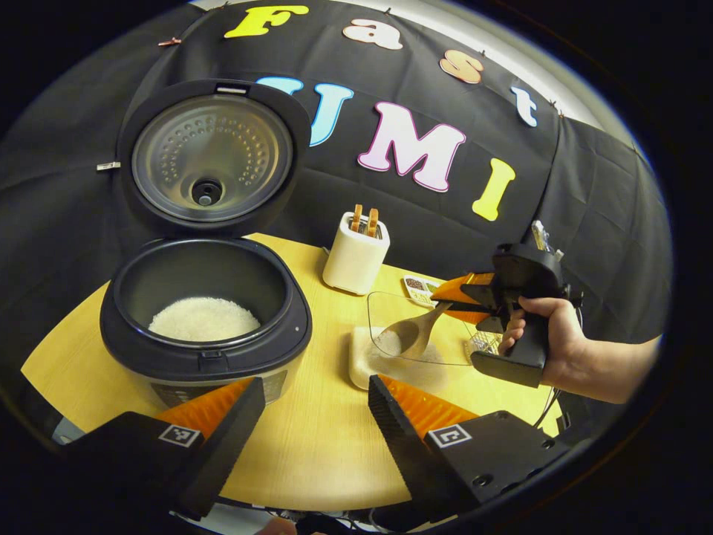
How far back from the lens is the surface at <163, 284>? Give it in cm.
The depth is 24.2 cm.
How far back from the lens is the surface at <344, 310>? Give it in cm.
The depth is 50.7 cm.
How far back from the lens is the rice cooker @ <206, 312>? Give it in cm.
The depth is 28.4 cm.
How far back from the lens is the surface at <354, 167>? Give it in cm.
The depth is 72.2 cm.
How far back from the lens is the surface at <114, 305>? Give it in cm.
The depth is 13.0 cm.
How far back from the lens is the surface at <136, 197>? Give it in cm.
The depth is 18.6 cm.
